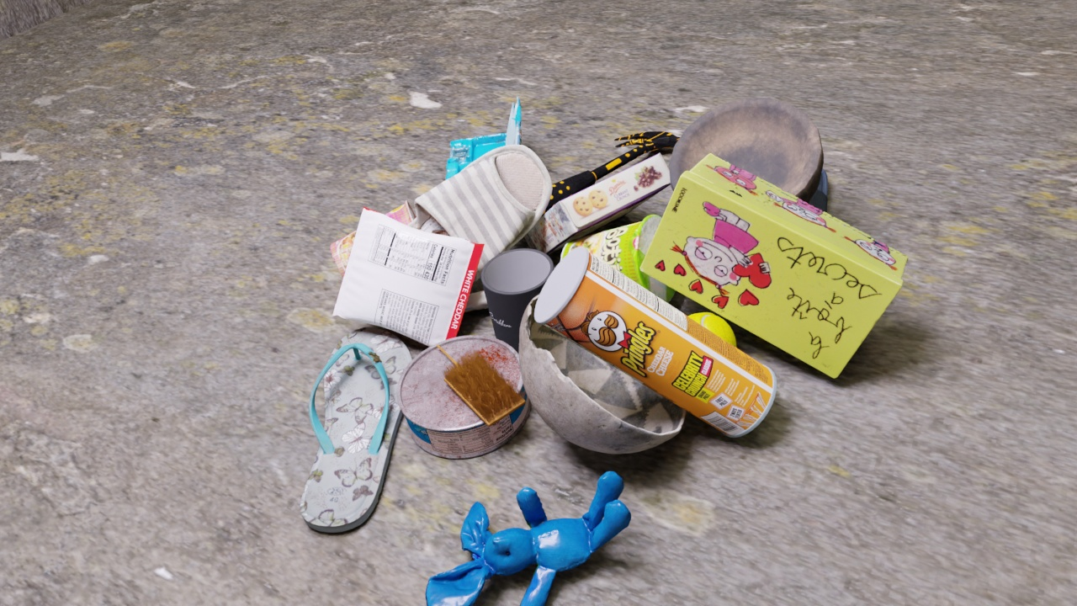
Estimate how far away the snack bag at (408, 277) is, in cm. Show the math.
Edges: (346, 260), (468, 299)
Actual span across the line of sight ≈ 14.2 cm
Span in pixels = √((468 − 346)² + (299 − 260)²) = 128 px
Focal length ≈ 770 px
Distance = focal length × actual span / span in pixels = 770 × 14.2 / 128 = 85.4 cm
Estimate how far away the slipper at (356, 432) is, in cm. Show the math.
Edges: (369, 331), (333, 534)
Actual span across the line of sight ≈ 21.0 cm
Span in pixels = √((369 − 333)² + (534 − 331)²) = 206 px
Distance = focal length × actual span / span in pixels = 770 × 21.0 / 206 = 78.5 cm
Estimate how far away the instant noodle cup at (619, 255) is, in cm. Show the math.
Edges: (562, 248), (674, 292)
Actual span across the line of sight ≈ 13.5 cm
Span in pixels = √((674 − 562)² + (292 − 248)²) = 120 px
Distance = focal length × actual span / span in pixels = 770 × 13.5 / 120 = 86.6 cm
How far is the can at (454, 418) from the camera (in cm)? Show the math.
Edges: (400, 402), (529, 402)
Actual span across the line of sight ≈ 13.1 cm
Span in pixels = 529 − 400 = 129 px
Distance = focal length × actual span / span in pixels = 770 × 13.1 / 129 = 78.2 cm
